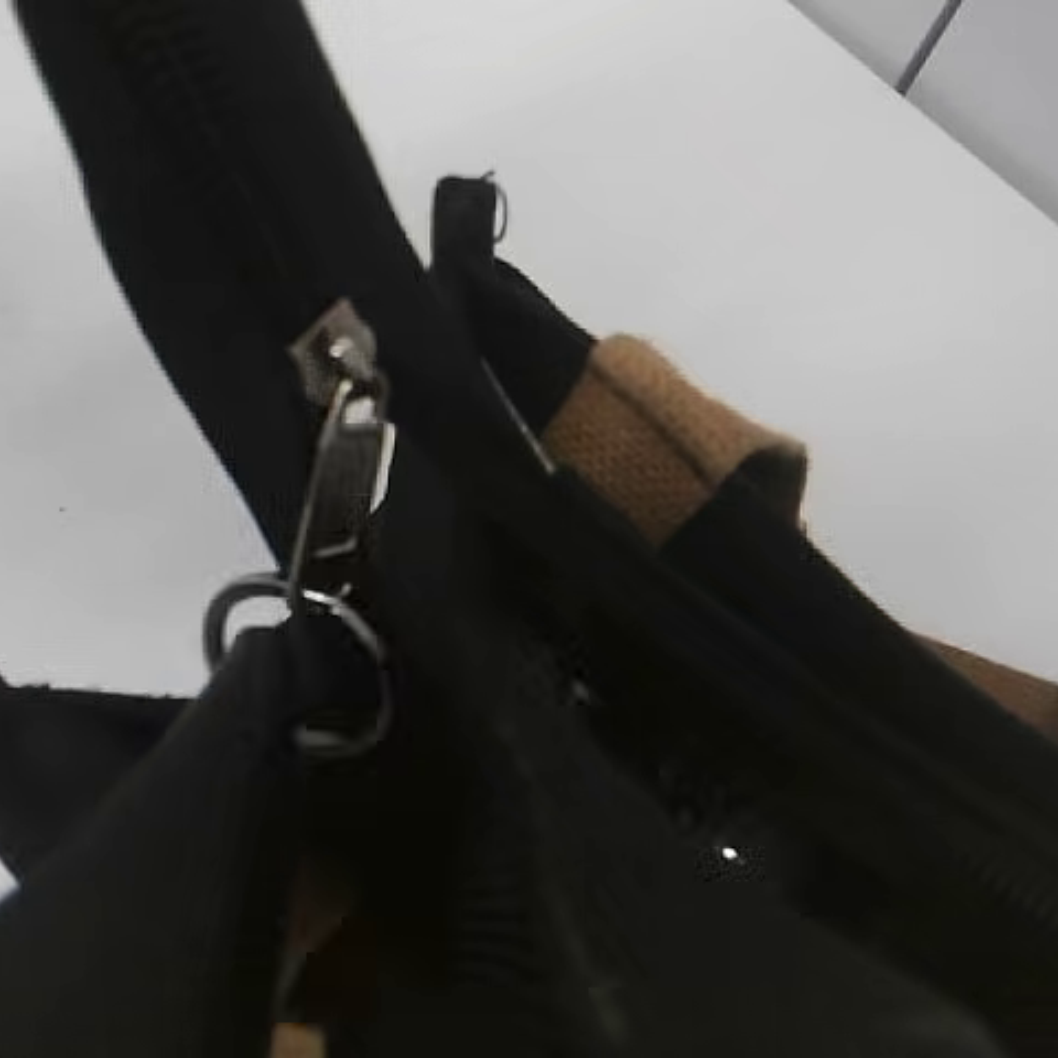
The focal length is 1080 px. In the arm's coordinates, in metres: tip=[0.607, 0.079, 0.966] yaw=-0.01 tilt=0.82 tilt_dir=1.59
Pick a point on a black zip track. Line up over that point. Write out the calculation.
Black zip track: pixel (203, 201)
Spot straight below the gripper: (371, 715)
Gap right in the picture: about -0.012 m
Gap up in the picture: about 0.035 m
Picture right, in the arm's axes = (cos(yaw), sin(yaw)) = (cos(-0.01), sin(-0.01)) = (1.000, -0.010)
Picture up, in the arm's axes = (-sin(yaw), cos(yaw)) = (0.010, 1.000)
Move = gap right * picture right + gap up * picture up = -0.012 * (1.000, -0.010) + 0.035 * (0.010, 1.000) = (-0.012, 0.035) m
Target = tip + move = (0.607, 0.079) + (-0.012, 0.035) = (0.595, 0.114) m
Distance to move = sqrt((-0.012)^2 + 0.035^2) = 0.037 m
Lined up before moving (within 0.02 m)? 0.037 >= 0.02, so no
